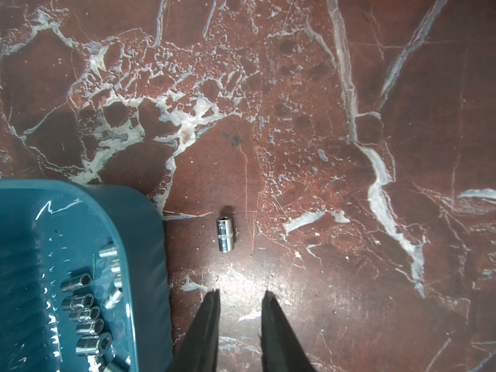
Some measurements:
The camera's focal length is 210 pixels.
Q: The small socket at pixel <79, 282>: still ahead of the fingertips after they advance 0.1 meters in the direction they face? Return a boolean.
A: false
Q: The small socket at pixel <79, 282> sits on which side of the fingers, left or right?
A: left
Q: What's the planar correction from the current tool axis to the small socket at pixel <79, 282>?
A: 0.153 meters to the left, then 0.080 meters down
